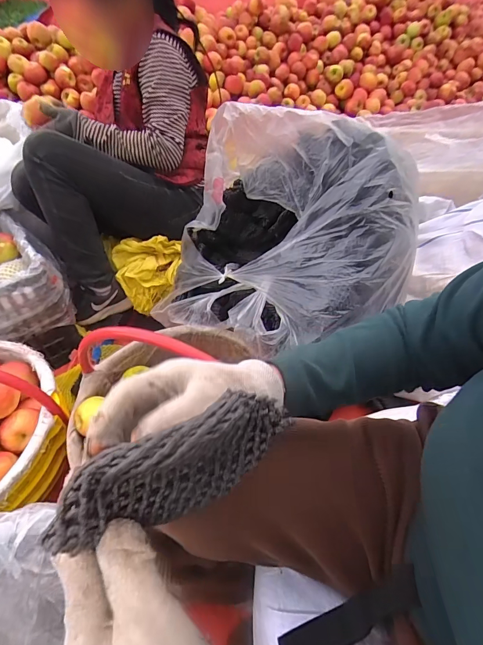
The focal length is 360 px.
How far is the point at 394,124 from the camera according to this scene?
49.74 inches

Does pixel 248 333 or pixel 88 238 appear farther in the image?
pixel 88 238

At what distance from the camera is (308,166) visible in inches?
24.57

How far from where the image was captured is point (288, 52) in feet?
5.613

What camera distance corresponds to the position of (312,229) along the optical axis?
636mm

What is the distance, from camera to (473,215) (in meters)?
0.899

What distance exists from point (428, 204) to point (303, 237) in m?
0.584

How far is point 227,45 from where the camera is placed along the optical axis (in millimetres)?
1656

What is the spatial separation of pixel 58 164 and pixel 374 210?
2.288 ft

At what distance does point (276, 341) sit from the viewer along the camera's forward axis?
61.4 cm

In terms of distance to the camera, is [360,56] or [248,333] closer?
[248,333]

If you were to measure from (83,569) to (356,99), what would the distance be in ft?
6.984

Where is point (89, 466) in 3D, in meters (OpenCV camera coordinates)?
(-0.073, 0.069, 0.171)

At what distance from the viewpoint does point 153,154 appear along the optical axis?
0.912 metres

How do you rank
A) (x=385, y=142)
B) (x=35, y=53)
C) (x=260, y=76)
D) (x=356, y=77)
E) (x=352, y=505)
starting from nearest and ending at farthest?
(x=352, y=505), (x=385, y=142), (x=35, y=53), (x=260, y=76), (x=356, y=77)

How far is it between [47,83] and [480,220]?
165.0cm

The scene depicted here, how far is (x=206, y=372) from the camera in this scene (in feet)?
0.813

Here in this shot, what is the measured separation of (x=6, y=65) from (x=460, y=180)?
1.716 metres

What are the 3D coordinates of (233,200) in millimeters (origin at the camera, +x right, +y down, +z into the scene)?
(-19, -278, 813)

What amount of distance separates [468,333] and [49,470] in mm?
707

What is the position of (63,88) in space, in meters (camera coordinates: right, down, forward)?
(-0.729, -0.960, 1.457)

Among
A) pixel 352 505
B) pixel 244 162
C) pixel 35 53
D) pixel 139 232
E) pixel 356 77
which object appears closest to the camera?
pixel 352 505

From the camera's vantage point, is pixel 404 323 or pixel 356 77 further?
pixel 356 77
